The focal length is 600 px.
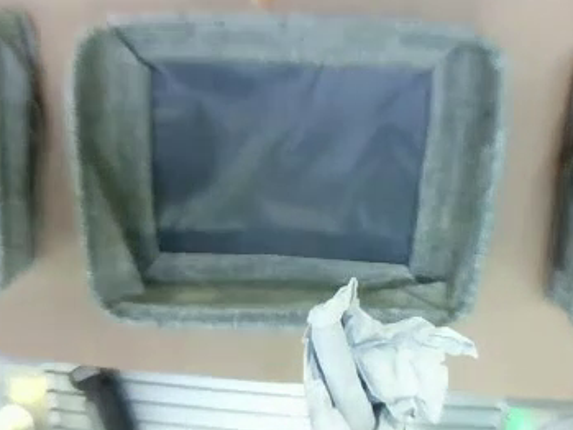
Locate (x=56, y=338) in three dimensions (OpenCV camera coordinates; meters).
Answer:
(-0.218, 0.111, 0.526)

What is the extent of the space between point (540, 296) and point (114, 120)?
0.386 m

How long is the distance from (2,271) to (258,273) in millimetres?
206

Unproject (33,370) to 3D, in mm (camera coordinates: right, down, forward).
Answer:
(-324, 188, 692)

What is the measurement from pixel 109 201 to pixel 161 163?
53 millimetres

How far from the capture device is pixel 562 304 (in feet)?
1.465

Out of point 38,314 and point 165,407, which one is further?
point 165,407

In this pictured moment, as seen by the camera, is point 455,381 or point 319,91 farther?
point 455,381

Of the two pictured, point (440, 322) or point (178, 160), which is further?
point (178, 160)

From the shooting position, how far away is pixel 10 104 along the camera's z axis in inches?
16.19

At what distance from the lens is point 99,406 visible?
2.205ft

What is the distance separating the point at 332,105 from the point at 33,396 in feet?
1.780

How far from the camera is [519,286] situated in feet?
1.599

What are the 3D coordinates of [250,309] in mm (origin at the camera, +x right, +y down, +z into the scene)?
(-27, 69, 434)

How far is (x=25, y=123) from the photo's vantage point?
43.5cm

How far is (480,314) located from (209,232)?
24.3cm

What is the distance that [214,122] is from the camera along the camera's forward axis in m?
0.454

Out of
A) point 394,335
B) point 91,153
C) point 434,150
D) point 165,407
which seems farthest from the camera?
point 165,407

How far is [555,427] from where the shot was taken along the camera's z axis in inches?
26.65

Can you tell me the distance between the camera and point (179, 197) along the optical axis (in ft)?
1.550

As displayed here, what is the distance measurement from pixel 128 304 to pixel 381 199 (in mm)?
212

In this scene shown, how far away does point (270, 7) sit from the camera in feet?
1.419

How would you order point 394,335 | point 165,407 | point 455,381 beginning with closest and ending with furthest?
point 394,335
point 455,381
point 165,407
